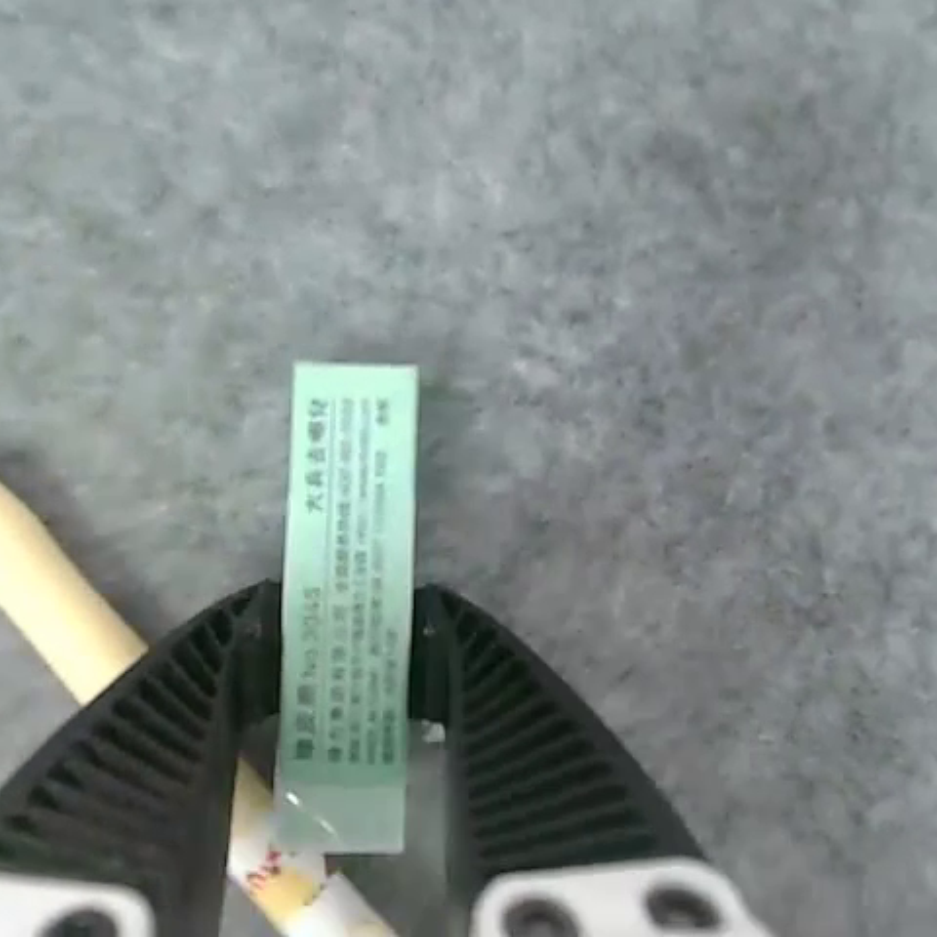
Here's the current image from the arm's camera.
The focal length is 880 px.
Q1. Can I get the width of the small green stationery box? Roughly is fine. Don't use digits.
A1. Seventeen millimetres.

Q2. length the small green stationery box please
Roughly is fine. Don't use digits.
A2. Sixty-three millimetres.

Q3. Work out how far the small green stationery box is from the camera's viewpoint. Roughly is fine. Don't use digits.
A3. One hundred seventeen millimetres.

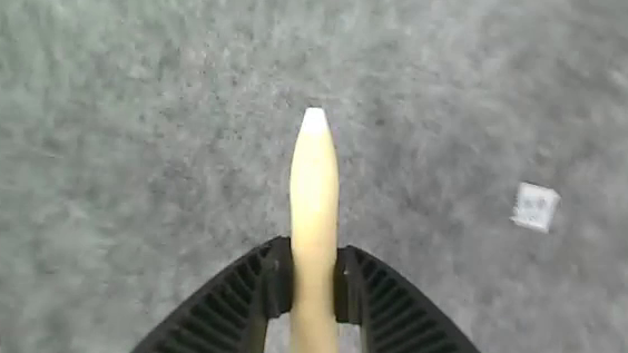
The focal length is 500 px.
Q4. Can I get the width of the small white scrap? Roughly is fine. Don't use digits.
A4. Fourteen millimetres.

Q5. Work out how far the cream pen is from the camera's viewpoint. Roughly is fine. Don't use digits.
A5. One hundred twenty-four millimetres.

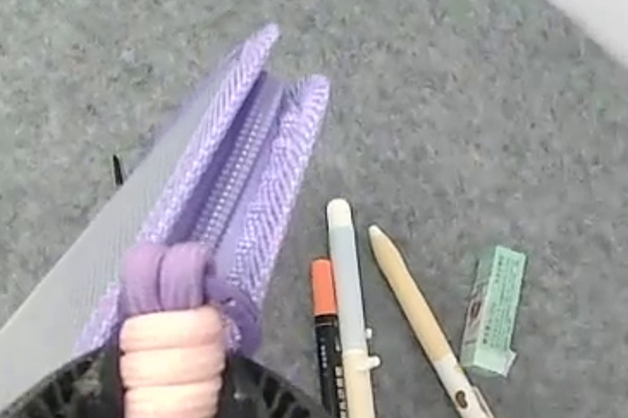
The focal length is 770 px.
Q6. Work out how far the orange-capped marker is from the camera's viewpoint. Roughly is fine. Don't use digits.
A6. Three hundred forty-one millimetres.

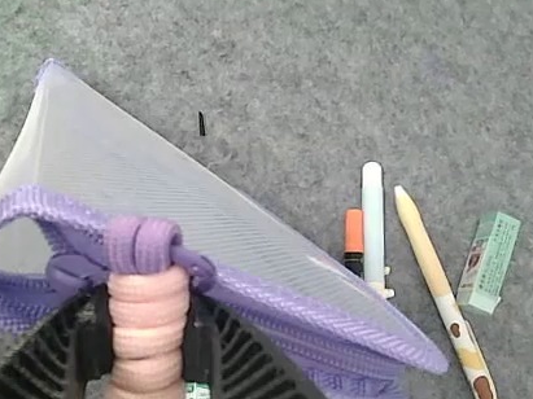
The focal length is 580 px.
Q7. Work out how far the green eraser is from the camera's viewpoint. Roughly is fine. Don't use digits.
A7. Three hundred thirty-four millimetres.

